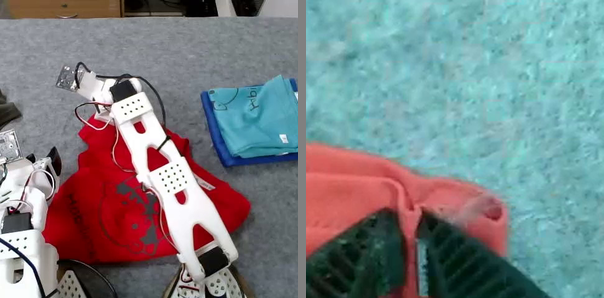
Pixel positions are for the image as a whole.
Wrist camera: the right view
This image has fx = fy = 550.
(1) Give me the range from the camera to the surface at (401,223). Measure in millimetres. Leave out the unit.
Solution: 127
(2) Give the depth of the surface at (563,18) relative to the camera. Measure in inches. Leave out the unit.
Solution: 5.3
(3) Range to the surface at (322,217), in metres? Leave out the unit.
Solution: 0.122
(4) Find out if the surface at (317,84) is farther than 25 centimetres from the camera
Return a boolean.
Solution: false
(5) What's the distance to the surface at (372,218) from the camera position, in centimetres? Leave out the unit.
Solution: 12.2
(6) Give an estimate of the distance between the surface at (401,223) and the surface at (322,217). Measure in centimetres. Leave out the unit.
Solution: 1.8
